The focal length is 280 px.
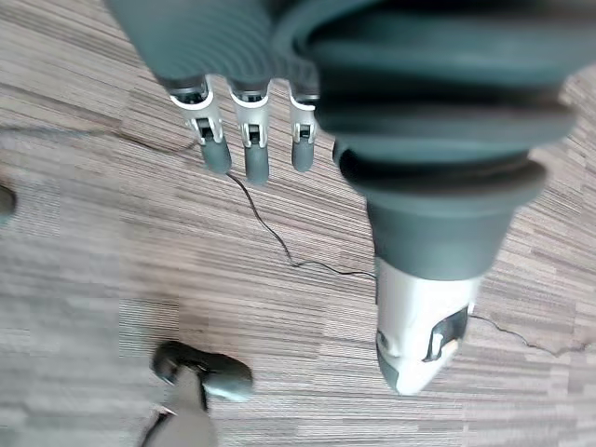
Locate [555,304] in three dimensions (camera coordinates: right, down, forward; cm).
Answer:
(85.8, 25.5, 95.8)

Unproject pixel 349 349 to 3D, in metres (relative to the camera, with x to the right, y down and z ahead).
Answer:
(0.110, 0.295, 0.696)

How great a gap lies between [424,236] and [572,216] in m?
1.33

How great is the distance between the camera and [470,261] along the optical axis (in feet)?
0.26

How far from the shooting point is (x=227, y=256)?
1.926ft

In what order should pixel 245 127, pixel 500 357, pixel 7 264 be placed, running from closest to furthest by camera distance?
pixel 245 127 < pixel 7 264 < pixel 500 357

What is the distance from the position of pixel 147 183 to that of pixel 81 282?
20.7 centimetres

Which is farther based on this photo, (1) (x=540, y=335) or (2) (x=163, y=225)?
(1) (x=540, y=335)

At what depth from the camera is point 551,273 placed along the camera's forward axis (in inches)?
37.76

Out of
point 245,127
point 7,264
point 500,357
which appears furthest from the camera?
point 500,357

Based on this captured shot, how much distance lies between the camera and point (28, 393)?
18.12 inches

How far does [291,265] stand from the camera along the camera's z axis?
64.3 cm

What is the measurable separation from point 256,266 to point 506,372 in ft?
2.81

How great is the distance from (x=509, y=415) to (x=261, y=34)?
1206 mm

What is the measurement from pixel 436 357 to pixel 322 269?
550 millimetres

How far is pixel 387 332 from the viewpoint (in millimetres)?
118

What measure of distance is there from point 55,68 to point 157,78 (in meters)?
0.61

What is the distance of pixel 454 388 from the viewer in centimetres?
80.6

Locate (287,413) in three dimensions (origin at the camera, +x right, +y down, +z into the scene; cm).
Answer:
(-4.1, 41.6, 63.8)

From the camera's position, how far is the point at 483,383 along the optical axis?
0.84 metres

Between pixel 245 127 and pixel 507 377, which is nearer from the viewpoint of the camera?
pixel 245 127

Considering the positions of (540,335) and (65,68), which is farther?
(540,335)

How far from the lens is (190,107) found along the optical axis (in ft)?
0.42
